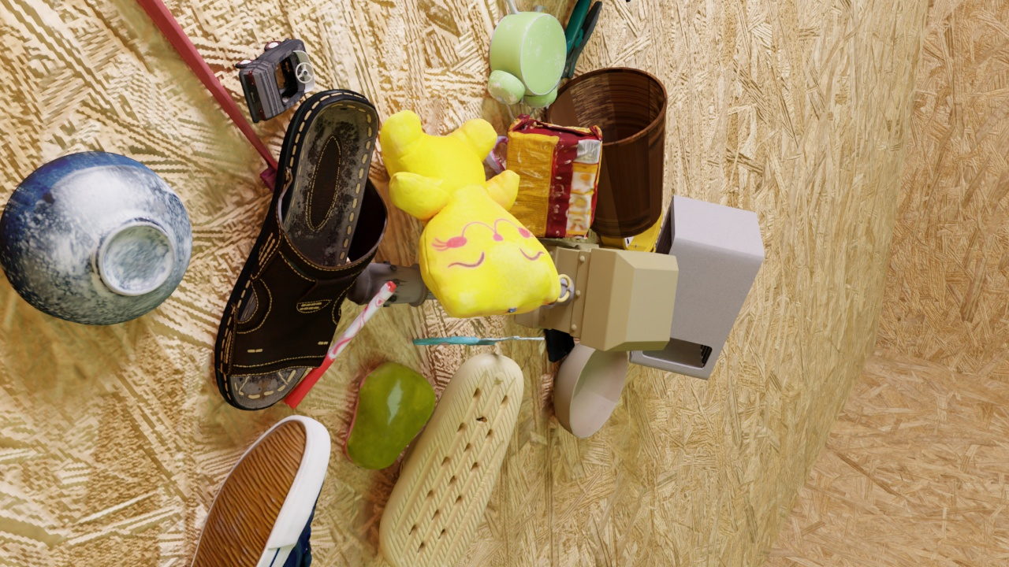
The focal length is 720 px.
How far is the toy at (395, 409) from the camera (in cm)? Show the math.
Edge pixels: (416, 370), (351, 461)
True size parallel to the image plane ≈ 10.9 cm
Apparent size = sqrt((416 - 351)^2 + (461 - 370)^2) = 112 px
Depth = focal length * true size / apparent size = 720 * 10.9 / 112 = 70.1 cm
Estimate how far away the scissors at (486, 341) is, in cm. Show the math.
Edge pixels: (412, 340), (543, 340)
True size parallel to the image plane ≈ 13.9 cm
Apparent size = 543 - 412 = 131 px
Depth = focal length * true size / apparent size = 720 * 13.9 / 131 = 76.4 cm
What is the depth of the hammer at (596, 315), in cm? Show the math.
Edge pixels: (356, 279), (674, 319)
True size parallel to the image plane ≈ 32.4 cm
Apparent size = sqrt((674 - 356)^2 + (319 - 279)^2) = 321 px
Depth = focal length * true size / apparent size = 720 * 32.4 / 321 = 72.7 cm
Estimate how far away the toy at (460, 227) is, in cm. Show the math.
Edge pixels: (409, 110), (494, 315)
True size parallel to the image plane ≈ 19.2 cm
Apparent size = sqrt((494 - 409)^2 + (315 - 110)^2) = 222 px
Depth = focal length * true size / apparent size = 720 * 19.2 / 222 = 62.3 cm
